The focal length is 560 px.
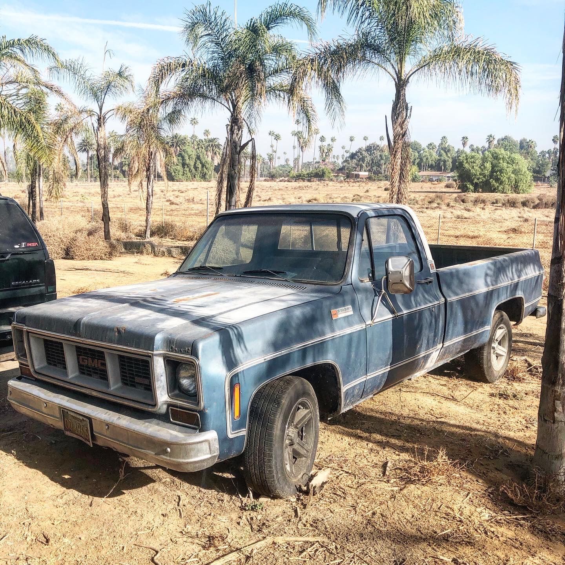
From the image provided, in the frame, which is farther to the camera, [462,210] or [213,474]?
[462,210]

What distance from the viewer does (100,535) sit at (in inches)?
126

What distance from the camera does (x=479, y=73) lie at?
12875 mm

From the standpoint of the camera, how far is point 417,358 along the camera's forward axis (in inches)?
181

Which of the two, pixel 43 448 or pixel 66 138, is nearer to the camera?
pixel 43 448

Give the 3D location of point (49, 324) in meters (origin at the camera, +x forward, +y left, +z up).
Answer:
(3.65, 1.51, -0.27)

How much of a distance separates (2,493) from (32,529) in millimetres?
558

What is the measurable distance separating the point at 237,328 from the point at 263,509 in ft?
3.89

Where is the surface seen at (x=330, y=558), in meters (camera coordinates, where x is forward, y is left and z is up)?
(2.96, -0.25, -1.46)

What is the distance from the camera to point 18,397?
3.79 metres

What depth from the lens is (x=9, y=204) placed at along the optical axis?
5.94 meters

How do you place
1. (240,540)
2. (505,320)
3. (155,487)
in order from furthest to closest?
(505,320), (155,487), (240,540)

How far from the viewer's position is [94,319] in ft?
11.2

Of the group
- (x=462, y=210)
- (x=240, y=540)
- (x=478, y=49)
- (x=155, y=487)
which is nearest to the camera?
(x=240, y=540)

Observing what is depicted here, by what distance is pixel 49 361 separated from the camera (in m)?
3.79

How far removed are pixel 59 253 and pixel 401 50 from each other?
37.3 ft

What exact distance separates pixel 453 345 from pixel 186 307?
8.78 feet

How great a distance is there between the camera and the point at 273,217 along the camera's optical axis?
4.62m

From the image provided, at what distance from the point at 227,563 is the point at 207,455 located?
0.57 m

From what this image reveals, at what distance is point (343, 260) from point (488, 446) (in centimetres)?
188

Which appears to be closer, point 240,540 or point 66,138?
point 240,540

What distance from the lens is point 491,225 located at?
2806cm

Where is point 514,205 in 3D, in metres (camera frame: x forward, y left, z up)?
(40.16, -16.60, 5.54)
